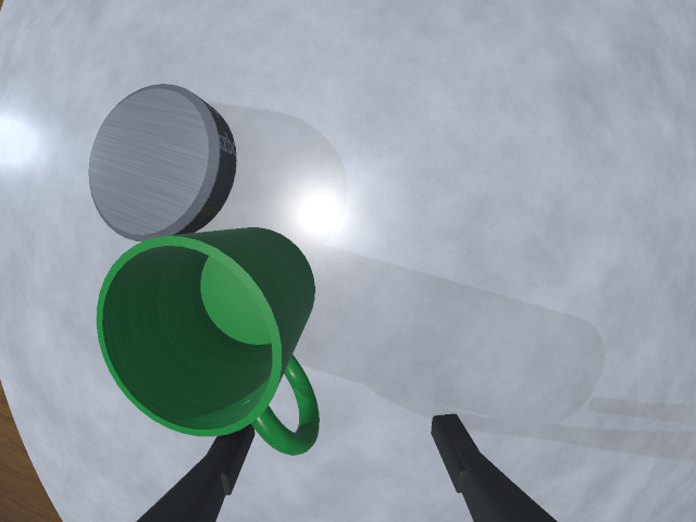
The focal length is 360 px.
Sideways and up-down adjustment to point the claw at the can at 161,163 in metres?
0.090 m left, 0.115 m up.
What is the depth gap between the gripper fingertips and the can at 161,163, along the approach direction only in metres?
0.033 m.
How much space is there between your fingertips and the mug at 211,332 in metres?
0.096 m.
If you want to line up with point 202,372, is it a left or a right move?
Left.
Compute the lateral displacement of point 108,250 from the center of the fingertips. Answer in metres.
0.154 m left.
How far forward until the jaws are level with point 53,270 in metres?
0.074 m.
